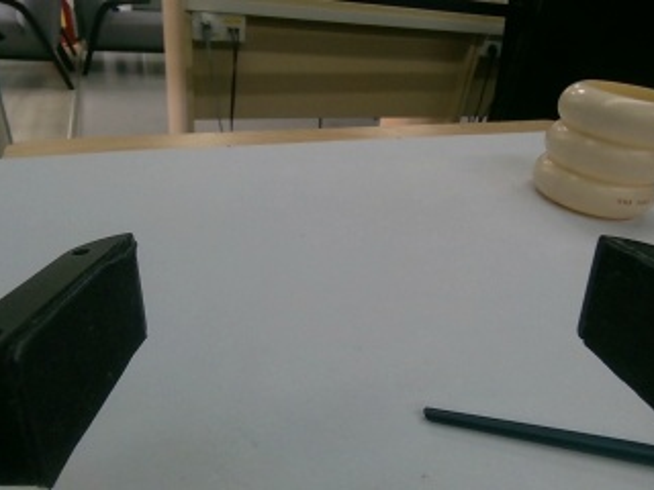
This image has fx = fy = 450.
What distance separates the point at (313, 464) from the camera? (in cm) roughly 17.3 cm
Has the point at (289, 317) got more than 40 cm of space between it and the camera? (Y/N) N
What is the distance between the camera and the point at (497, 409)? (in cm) roughly 20.5 cm
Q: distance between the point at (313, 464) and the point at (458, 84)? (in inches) roughly 81.7 in
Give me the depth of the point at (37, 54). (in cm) roughly 286.3 cm
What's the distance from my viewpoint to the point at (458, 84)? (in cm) roughly 199.1 cm
